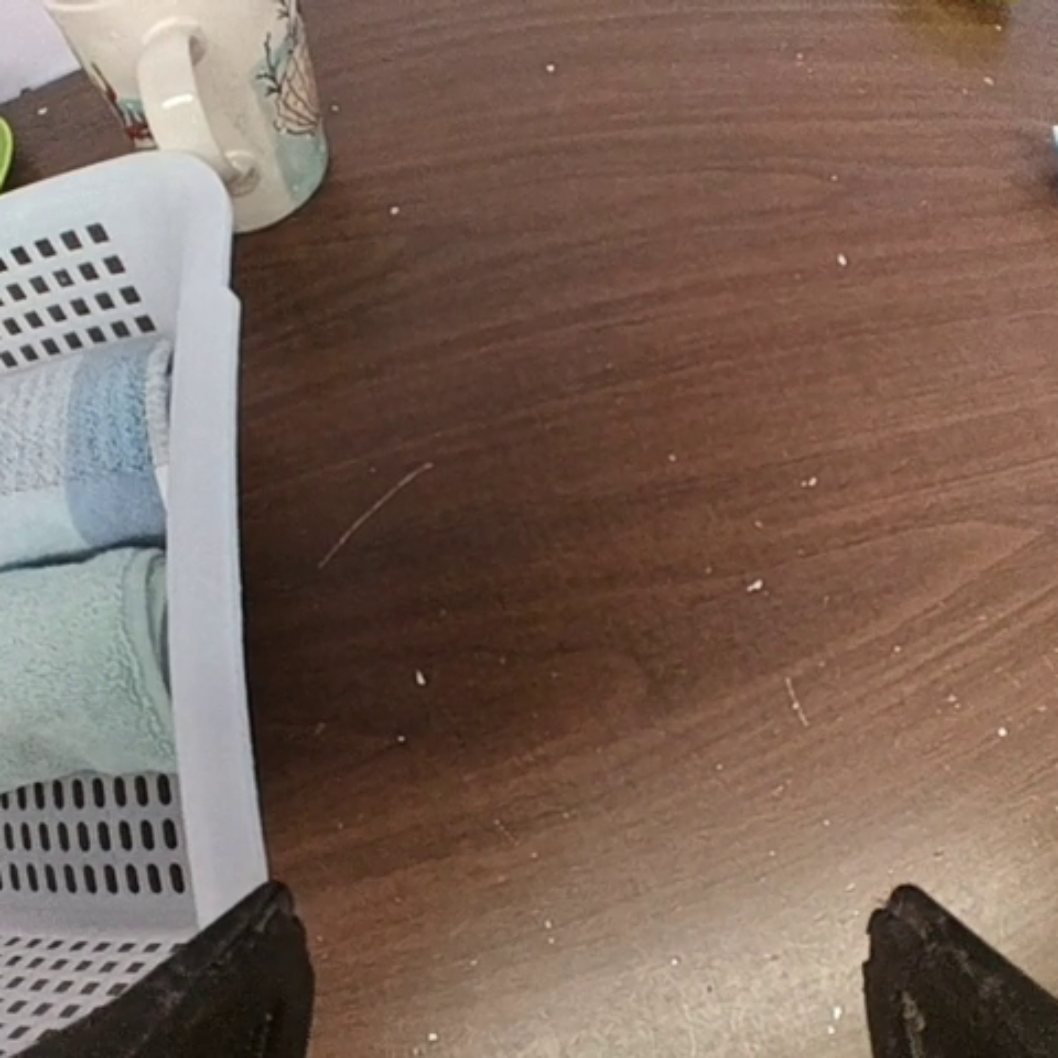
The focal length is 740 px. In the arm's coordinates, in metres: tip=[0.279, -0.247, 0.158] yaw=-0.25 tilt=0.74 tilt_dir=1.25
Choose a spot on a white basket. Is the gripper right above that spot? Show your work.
White basket: pixel (12, 913)
Going straight down, the gripper lands at: (558, 846)
Error right in the image ≈ -0.207 m
Error up in the image ≈ -0.048 m
Image right, in the arm's axes = (cos(yaw), sin(yaw)) = (cos(-0.25), sin(-0.25)) = (0.969, -0.247)
Image up, in the arm's axes = (-sin(yaw), cos(yaw)) = (0.247, 0.969)
Move = error right · image right + error up · image up = -0.207 · (0.969, -0.247) + (-0.048) · (0.247, 0.969) = (-0.212, 0.005) m
New position = tip + move = (0.279, -0.247) + (-0.212, 0.005) = (0.067, -0.242) m
Distance to move = √((-0.212)² + 0.005²) = 0.212 m
Lined up (within 0.02 m)? 0.212 ≥ 0.02, so no
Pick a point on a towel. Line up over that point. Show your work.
Towel: pixel (1, 682)
Going straight down, the gripper lands at: (558, 846)
Error right in the image ≈ -0.165 m
Error up in the image ≈ 0.036 m
Image right, in the arm's axes = (cos(yaw), sin(yaw)) = (cos(-0.25), sin(-0.25)) = (0.969, -0.247)
Image up, in the arm's axes = (-sin(yaw), cos(yaw)) = (0.247, 0.969)
Move = error right · image right + error up · image up = -0.165 · (0.969, -0.247) + 0.036 · (0.247, 0.969) = (-0.151, 0.076) m
New position = tip + move = (0.279, -0.247) + (-0.151, 0.076) = (0.128, -0.171) m
Distance to move = √((-0.151)² + 0.076²) = 0.169 m
Lined up before the move (within 0.02 m)? 0.169 ≥ 0.02, so no
